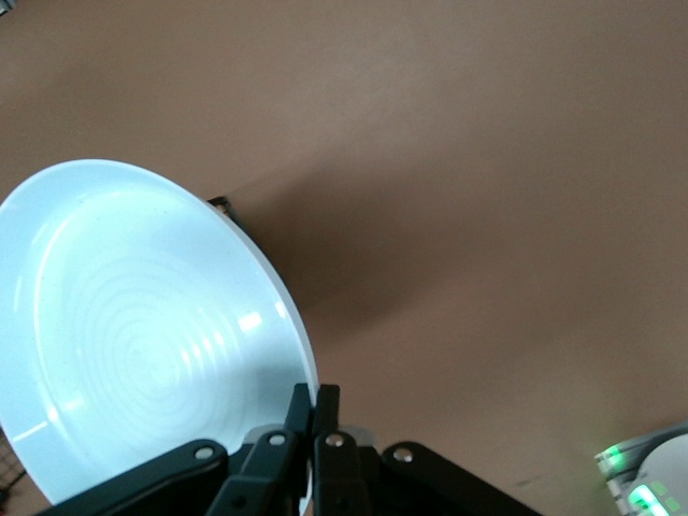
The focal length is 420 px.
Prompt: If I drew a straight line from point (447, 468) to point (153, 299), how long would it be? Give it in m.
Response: About 0.144 m, straight-line.

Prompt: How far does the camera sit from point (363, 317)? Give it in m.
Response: 0.571 m.

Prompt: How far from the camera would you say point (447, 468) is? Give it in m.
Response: The camera is 0.105 m from point (447, 468).

